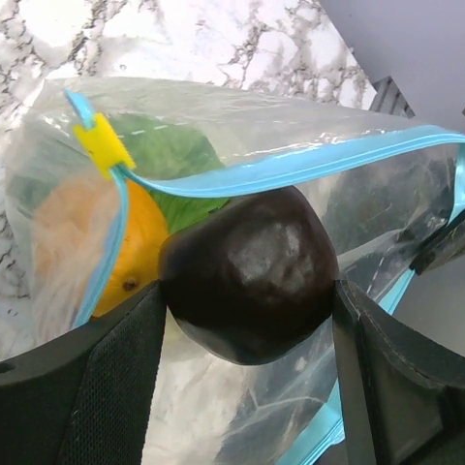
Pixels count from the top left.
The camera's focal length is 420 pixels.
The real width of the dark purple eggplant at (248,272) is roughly 5.8 centimeters.
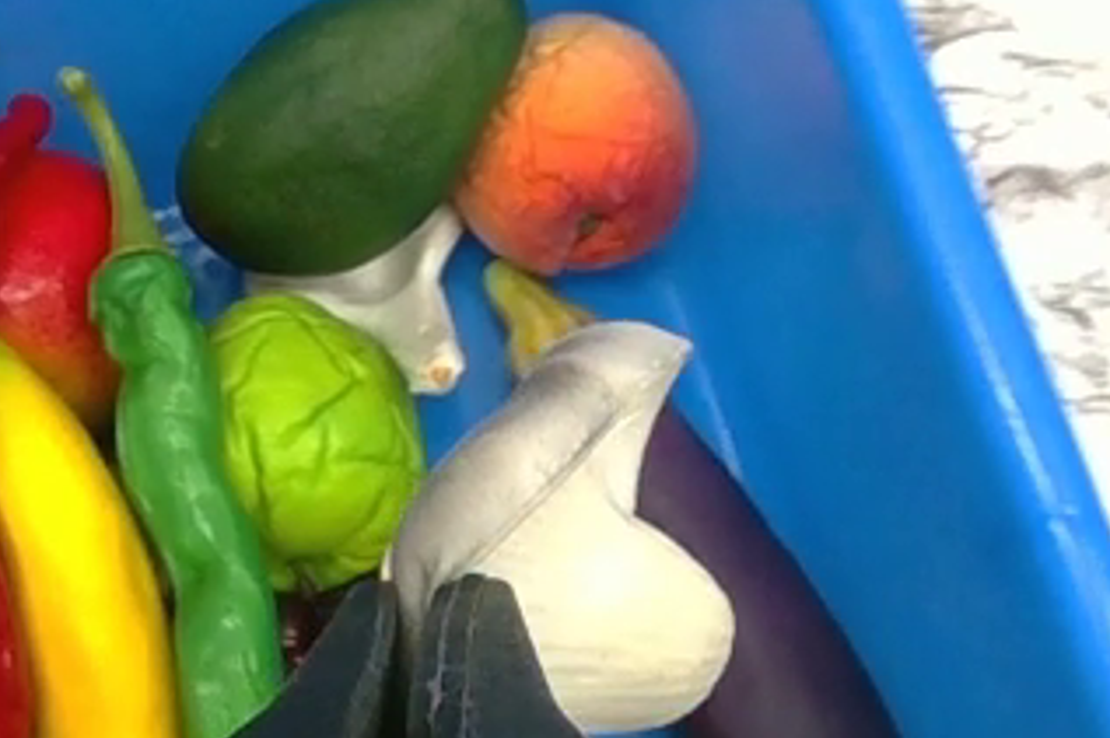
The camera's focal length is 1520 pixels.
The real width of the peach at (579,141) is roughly 5.2 centimeters.
